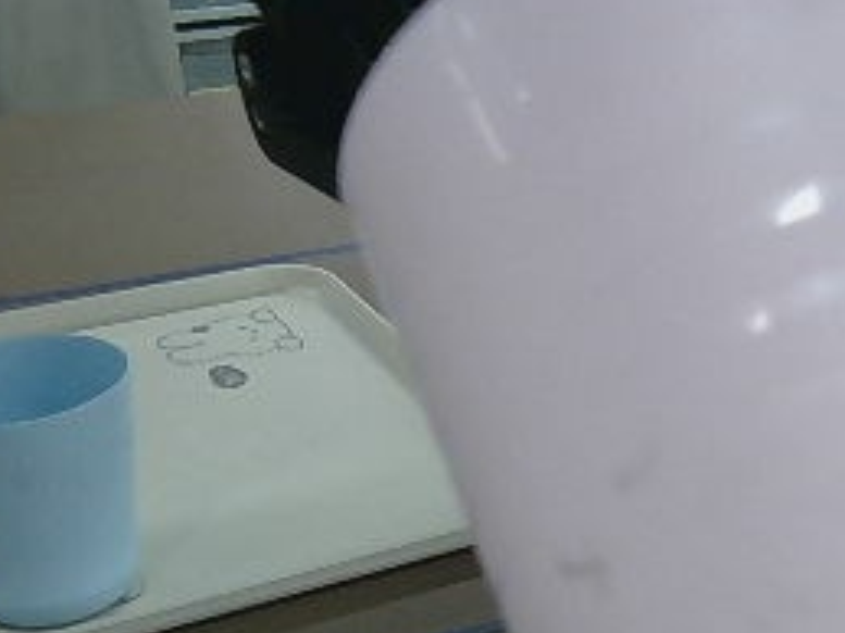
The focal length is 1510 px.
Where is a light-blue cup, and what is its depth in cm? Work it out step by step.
Position in the image: (14, 533)
Edges: (5, 341), (37, 624)
Size in pixels = √((37 − 5)² + (624 − 341)²) = 285 px
Real size ≈ 9.8 cm
Distance from the camera = focal length × real size ÷ size in pixels = 1510 × 9.8 ÷ 285 = 51.9 cm
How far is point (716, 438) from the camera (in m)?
0.13
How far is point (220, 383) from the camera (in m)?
0.70
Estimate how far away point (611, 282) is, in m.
0.14
